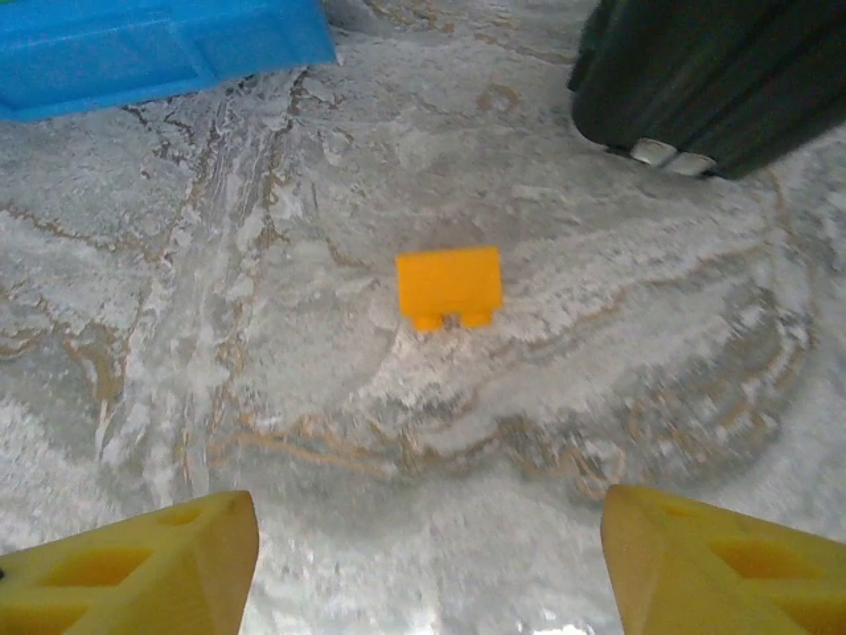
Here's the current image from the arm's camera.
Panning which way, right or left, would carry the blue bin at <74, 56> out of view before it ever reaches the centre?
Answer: right
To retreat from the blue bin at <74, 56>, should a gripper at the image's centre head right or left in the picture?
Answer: right
